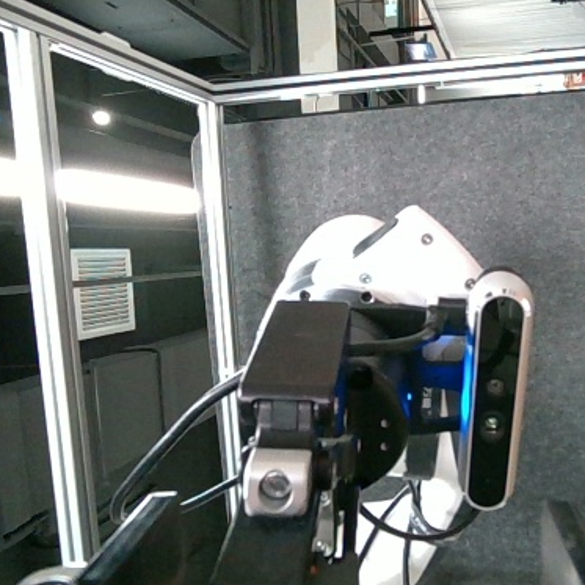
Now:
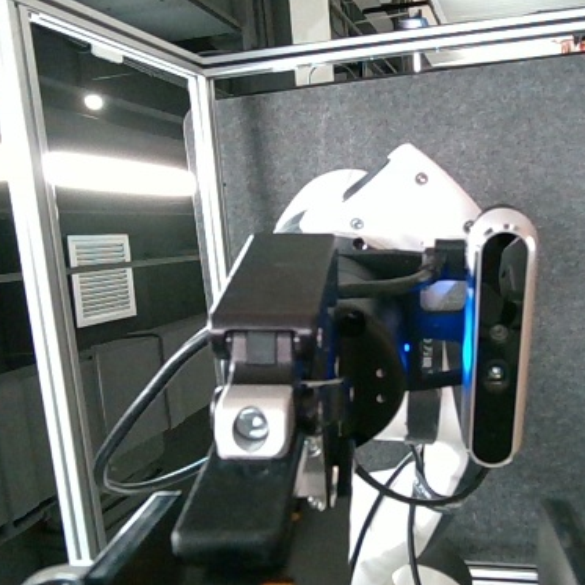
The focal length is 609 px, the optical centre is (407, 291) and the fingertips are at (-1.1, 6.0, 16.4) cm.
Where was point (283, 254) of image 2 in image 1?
[302, 324]
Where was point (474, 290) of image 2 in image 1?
[473, 348]
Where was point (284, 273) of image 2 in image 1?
[304, 344]
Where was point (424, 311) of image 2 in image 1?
[425, 361]
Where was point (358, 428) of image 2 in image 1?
[362, 474]
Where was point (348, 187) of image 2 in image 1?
[358, 242]
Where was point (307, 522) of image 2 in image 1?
[322, 574]
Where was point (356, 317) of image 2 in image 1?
[364, 371]
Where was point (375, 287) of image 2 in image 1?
[382, 346]
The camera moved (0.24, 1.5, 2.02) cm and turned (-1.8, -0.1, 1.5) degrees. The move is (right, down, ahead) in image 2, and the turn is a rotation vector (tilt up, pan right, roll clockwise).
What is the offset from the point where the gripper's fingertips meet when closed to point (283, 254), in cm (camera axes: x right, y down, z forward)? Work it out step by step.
In image 1: (302, 324)
Lens distortion: small
Corrected for the turn = (302, 324) rotated by (1.8, 0.1, -1.5) degrees = (304, 308)
Parallax in y = 308 - 254 = 54 px
Pixels from centre = 308 - 291 = 17 px
Depth = (focal length * move down - pixels from centre * move ahead) / parallax = (609 * 1.5 - 17 * 2.02) / 54 = (913.5 - 34.34) / 54 = 879.16 / 54 = 16.3 cm
Right of the camera = (x - centre x) * depth / focal length = (283 - 407) * 16.3 / 609 = -3.3 cm
Down from the camera = (y - centre y) * depth / focal length = (254 - 291) * 16.3 / 609 = -1.0 cm
Offset = (right, down, depth) - fingertips = (-3.3, -1.0, 16.3) - (-1.1, 6.0, 16.4) = (-2.2, -7.0, -0.1) cm
Between the fingers? no
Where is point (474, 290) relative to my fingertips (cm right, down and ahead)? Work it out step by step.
In image 1: (473, 348)
Lens distortion: small
Corrected for the turn = (473, 348) rotated by (1.8, 0.1, -1.5) degrees = (475, 327)
Parallax in y = 327 - 290 = 37 px
Pixels from centre = 327 - 291 = 36 px
Depth = (focal length * move down - pixels from centre * move ahead) / parallax = (609 * 1.5 - 36 * 2.02) / 37 = (913.5 - 72.72) / 37 = 840.78 / 37 = 22.7 cm
Right of the camera = (x - centre x) * depth / focal length = (474 - 407) * 22.7 / 609 = 2.5 cm
Down from the camera = (y - centre y) * depth / focal length = (290 - 291) * 22.7 / 609 = 0.0 cm
Offset = (right, down, depth) - fingertips = (2.5, 0.0, 22.7) - (-1.1, 6.0, 16.4) = (3.6, -6.0, 6.3) cm
Between the fingers? no
